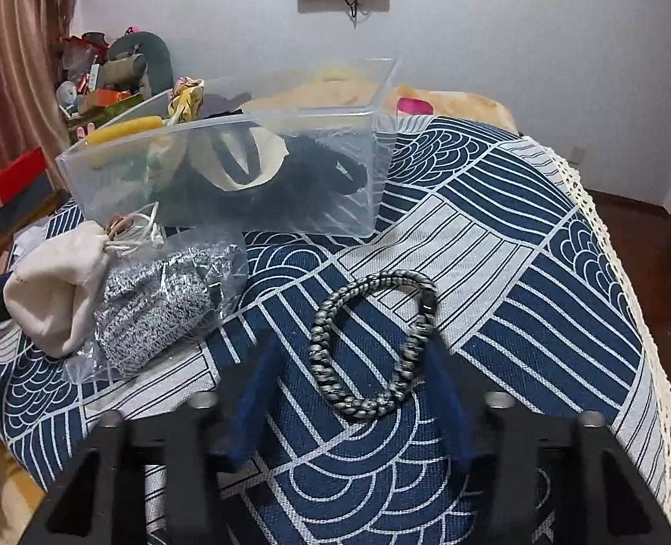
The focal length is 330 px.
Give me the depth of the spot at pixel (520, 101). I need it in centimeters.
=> Around 124.5 centimeters.
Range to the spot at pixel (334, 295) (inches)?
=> Around 5.6 inches.
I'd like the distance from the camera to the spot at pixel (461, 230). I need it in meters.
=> Around 0.165 meters.
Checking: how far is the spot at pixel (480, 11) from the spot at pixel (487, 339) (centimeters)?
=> Around 157.7 centimeters.
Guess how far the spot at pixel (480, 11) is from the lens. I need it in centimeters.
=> Around 99.8 centimeters.
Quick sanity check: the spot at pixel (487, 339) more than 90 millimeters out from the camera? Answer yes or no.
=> Yes.
